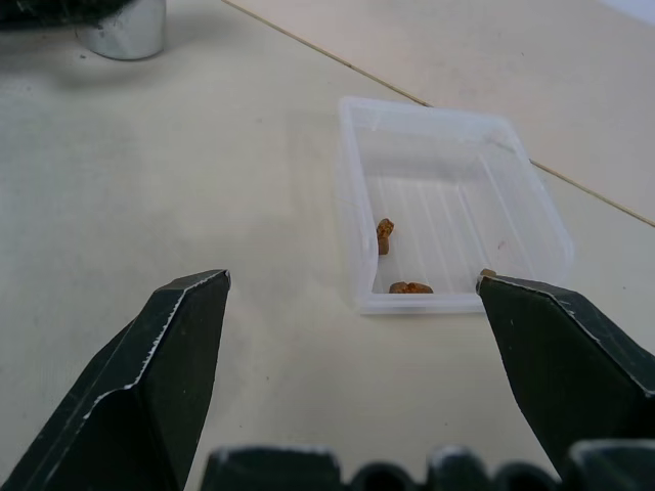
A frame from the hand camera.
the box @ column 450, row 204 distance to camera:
258 mm
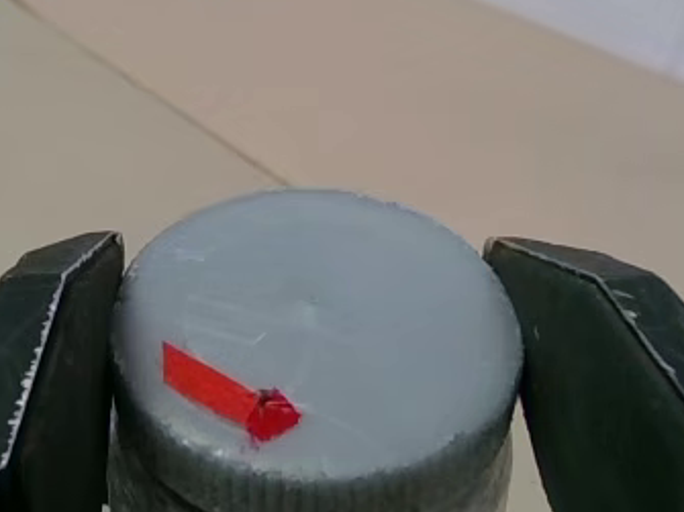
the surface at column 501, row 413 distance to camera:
86 mm
